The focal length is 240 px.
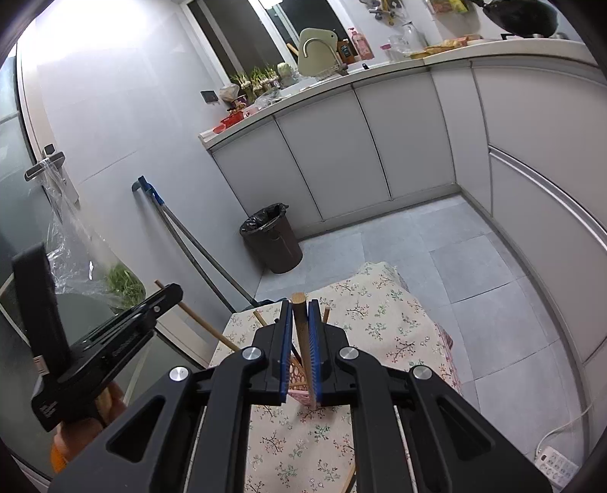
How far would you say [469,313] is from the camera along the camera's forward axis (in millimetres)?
624

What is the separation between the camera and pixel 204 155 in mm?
1089

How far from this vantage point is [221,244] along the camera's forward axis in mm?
1066

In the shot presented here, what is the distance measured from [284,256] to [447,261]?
786 millimetres

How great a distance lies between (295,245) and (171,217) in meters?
0.677

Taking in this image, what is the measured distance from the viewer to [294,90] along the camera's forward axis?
1353 mm

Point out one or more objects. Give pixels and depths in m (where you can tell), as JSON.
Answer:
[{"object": "power strip", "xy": [555, 462]}, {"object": "pink holder", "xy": [301, 395], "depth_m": 0.346}]

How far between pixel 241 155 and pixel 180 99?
491mm

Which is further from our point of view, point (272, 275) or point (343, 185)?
point (272, 275)

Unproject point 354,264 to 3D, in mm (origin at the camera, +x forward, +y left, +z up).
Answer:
(1081, -239, -85)

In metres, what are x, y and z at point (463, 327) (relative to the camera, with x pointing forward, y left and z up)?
(0.603, -0.521, -0.260)

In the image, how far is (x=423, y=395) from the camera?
55 millimetres

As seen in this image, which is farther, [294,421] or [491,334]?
[491,334]

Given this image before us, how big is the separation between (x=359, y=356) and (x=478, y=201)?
1170 millimetres

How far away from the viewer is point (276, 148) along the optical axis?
1.108 metres

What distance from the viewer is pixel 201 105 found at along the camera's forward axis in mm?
1130

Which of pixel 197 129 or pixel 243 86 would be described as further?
pixel 243 86

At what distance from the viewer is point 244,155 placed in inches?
44.93
